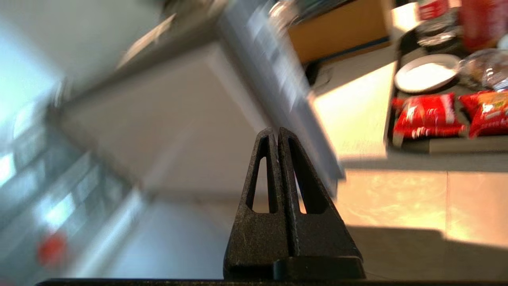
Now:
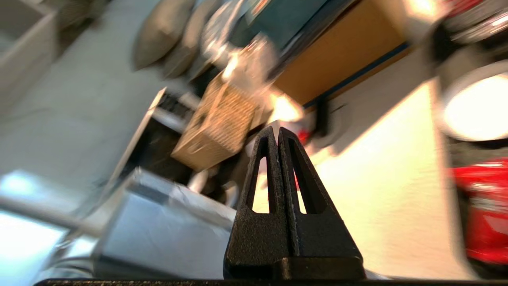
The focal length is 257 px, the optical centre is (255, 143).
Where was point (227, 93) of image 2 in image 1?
hidden
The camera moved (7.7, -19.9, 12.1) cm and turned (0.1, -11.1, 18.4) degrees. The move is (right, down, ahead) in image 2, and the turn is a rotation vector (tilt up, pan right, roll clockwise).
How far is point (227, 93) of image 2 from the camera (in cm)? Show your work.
Same point in image 1: hidden, so can't triangulate
Depth by eye: about 87.1 cm
